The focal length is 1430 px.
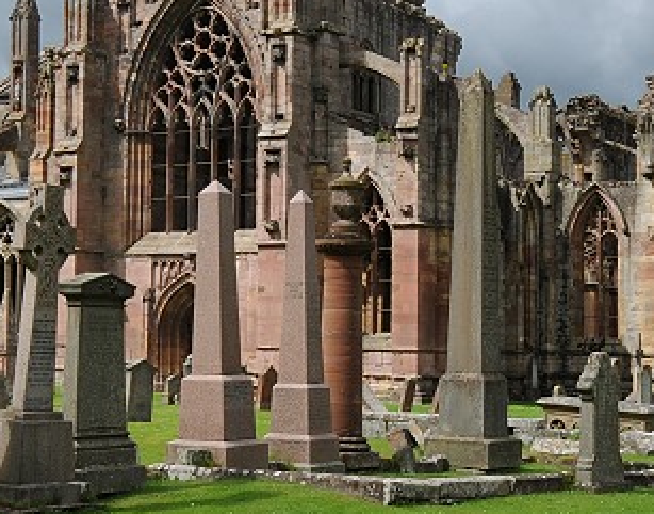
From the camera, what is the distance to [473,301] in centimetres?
1722

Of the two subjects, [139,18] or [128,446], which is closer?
[128,446]

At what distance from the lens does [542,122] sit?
1622 inches

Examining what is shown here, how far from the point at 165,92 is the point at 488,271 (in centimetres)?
2324

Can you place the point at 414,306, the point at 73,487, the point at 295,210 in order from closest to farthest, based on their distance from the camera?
the point at 73,487 → the point at 295,210 → the point at 414,306

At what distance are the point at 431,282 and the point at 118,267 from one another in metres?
9.12

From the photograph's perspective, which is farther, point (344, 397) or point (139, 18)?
point (139, 18)

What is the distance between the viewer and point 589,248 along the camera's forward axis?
43.6 m

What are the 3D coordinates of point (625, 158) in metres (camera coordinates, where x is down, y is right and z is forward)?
(-3.29, 9.94, 48.12)

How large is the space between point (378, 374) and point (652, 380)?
23.0ft

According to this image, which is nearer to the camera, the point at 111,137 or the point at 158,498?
the point at 158,498

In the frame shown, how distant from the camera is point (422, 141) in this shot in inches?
1340

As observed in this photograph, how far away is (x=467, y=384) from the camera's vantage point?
677 inches

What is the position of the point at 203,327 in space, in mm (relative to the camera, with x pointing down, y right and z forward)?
(795, -1408, 16328)

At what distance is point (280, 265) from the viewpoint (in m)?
34.4

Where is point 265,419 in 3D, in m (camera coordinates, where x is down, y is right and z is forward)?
(3.01, -1.16, 26.90)

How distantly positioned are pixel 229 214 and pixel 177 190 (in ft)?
75.1

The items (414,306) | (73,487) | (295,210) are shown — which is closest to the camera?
(73,487)

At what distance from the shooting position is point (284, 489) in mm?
15150

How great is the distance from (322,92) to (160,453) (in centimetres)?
1792

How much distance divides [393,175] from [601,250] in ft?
31.6

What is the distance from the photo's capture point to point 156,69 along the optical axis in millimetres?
39242

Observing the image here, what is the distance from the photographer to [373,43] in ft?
133
